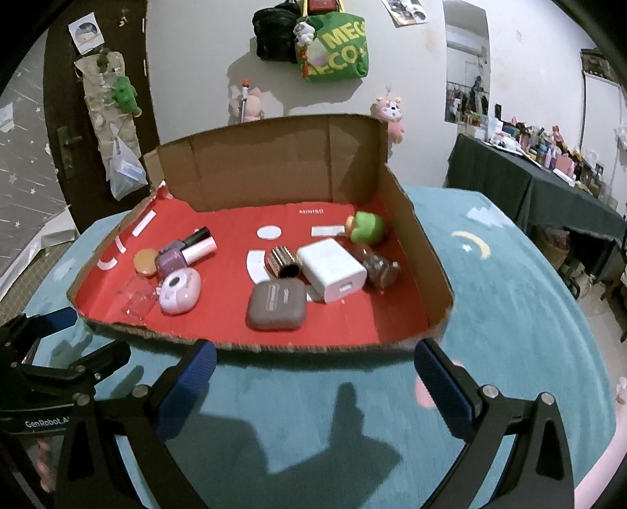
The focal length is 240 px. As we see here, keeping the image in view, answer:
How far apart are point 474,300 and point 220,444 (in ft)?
0.85

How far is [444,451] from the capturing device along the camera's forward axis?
0.365 ft

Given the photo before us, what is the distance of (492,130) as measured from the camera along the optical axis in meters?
0.85

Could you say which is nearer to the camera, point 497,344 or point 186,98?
point 497,344

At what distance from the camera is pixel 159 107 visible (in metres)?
1.02

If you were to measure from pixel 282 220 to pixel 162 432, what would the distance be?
12.13 inches

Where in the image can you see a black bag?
(274, 35)

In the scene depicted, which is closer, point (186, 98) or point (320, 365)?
point (320, 365)

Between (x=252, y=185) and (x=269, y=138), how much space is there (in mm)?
79

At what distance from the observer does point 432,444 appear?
0.12 meters

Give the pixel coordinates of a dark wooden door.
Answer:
(70, 129)

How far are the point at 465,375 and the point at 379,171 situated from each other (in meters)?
0.30

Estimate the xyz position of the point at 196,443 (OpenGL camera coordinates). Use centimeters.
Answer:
(-8.5, -12.4, -12.4)

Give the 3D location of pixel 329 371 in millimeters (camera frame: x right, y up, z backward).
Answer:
(12, -75, -170)

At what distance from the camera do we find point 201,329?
198 millimetres

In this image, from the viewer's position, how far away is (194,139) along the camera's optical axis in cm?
29.2

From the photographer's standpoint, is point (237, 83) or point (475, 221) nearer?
point (475, 221)

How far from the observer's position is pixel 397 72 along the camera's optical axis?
0.86 metres

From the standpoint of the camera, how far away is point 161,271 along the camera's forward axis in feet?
0.74
